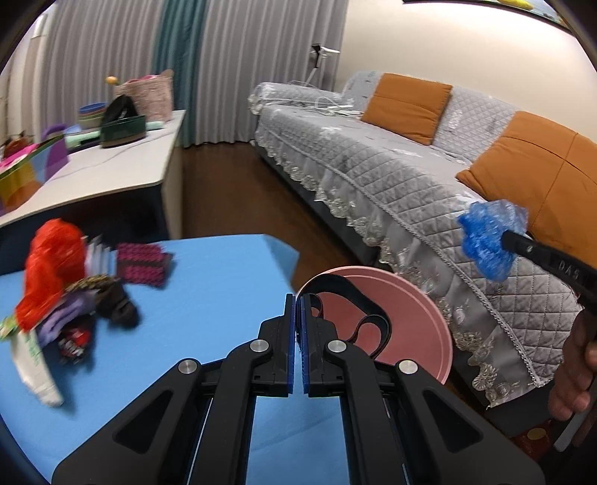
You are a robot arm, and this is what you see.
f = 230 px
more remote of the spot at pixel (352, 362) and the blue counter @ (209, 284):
blue counter @ (209, 284)
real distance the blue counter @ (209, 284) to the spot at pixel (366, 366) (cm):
23.3
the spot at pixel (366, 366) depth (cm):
6.5
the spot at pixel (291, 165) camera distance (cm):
104.8
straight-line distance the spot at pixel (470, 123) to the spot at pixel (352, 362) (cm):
125.9
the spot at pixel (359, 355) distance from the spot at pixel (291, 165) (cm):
106.0
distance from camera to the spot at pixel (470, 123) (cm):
77.8
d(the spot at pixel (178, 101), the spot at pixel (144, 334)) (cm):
201.0
